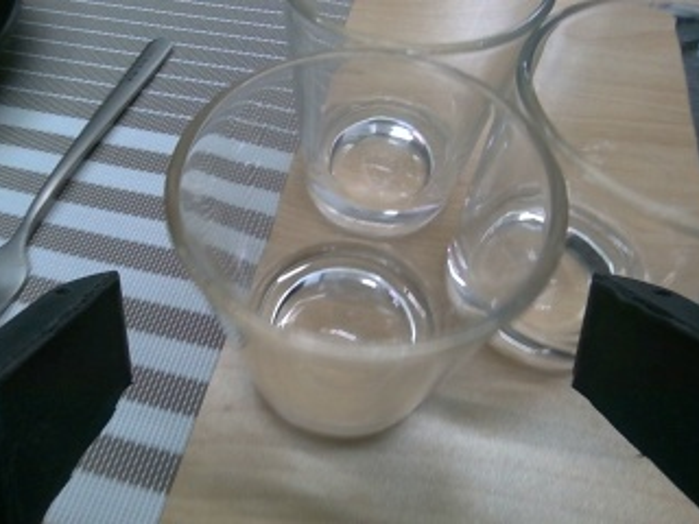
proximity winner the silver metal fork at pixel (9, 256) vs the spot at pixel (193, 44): silver metal fork at pixel (9, 256)
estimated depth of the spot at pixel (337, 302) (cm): 16
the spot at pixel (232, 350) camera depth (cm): 16
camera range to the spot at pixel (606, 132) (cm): 22
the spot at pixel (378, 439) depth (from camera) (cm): 15
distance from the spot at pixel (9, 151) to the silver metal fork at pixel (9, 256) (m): 0.06
